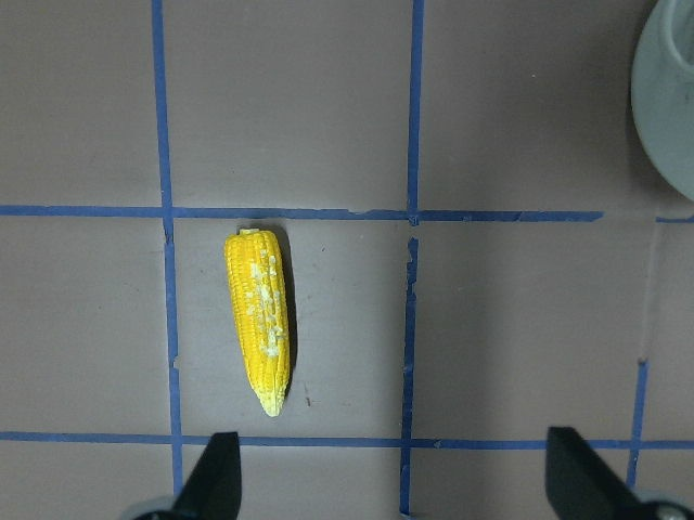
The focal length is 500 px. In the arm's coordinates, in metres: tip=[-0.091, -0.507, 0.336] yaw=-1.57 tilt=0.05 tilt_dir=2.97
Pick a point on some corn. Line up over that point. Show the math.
Corn: at (258, 321)
Going straight down, the gripper lands at: (365, 268)
Error right in the picture ≈ -0.102 m
Error up in the picture ≈ -0.044 m
Picture right, in the arm's axes = (cos(yaw), sin(yaw)) = (cos(-1.57), sin(-1.57)) = (0.001, -1.000)
Picture up, in the arm's axes = (-sin(yaw), cos(yaw)) = (1.000, 0.001)
Move = error right × picture right + error up × picture up = -0.102 × (0.001, -1.000) + (-0.044) × (1.000, 0.001) = (-0.044, 0.102) m
Target = tip + move = (-0.091, -0.507) + (-0.044, 0.102) = (-0.135, -0.405) m
Length of the move = √((-0.044)² + 0.102²) = 0.111 m
Lined up before the move (within 0.02 m)? 0.111 ≥ 0.02, so no
